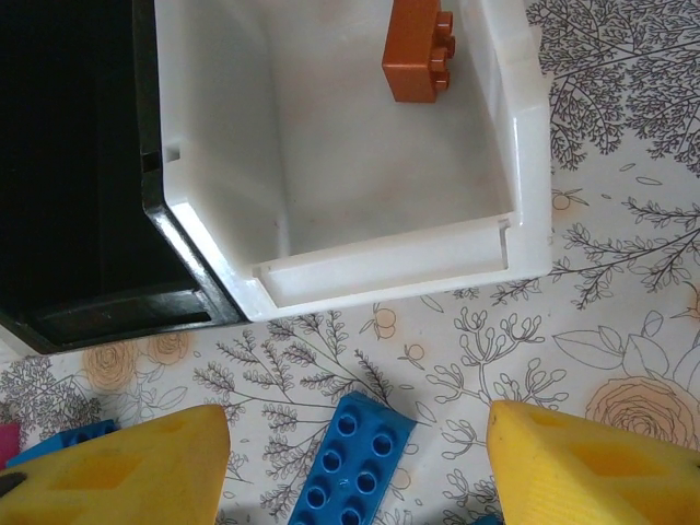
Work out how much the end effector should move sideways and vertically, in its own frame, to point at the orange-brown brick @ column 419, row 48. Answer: Right by 2.6 centimeters, up by 7.7 centimeters.
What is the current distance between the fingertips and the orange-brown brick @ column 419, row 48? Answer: 14.6 centimeters.
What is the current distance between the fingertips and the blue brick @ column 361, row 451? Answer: 8.7 centimeters.
